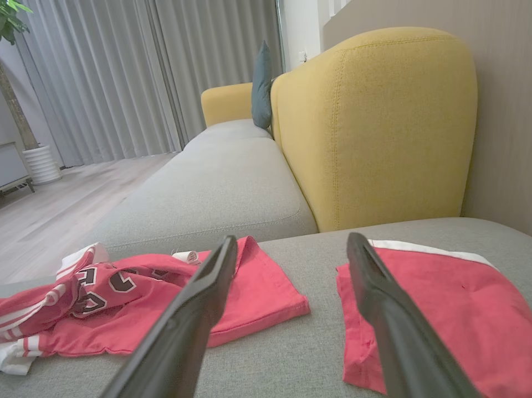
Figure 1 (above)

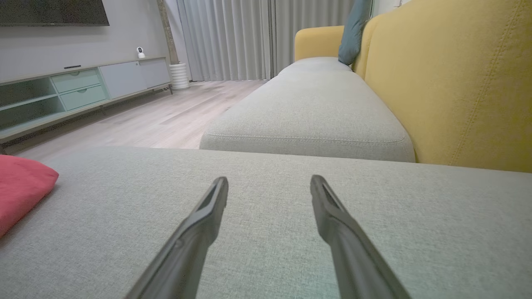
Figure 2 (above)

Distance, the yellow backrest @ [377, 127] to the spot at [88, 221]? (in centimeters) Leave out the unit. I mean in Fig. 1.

182

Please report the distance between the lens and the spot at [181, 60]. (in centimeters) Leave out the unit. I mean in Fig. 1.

339

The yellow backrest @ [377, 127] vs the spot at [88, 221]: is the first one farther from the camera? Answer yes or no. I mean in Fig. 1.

No.

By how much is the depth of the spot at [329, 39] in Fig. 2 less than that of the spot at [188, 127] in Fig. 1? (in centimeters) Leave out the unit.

137

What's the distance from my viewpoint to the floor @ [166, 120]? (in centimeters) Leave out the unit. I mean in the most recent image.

181

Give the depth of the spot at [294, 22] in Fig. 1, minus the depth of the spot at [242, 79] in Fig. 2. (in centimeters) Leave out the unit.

-127

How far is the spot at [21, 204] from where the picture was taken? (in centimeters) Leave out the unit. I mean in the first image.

236

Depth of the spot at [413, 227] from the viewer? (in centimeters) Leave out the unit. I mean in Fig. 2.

18

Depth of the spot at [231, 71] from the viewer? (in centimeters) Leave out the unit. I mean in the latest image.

359

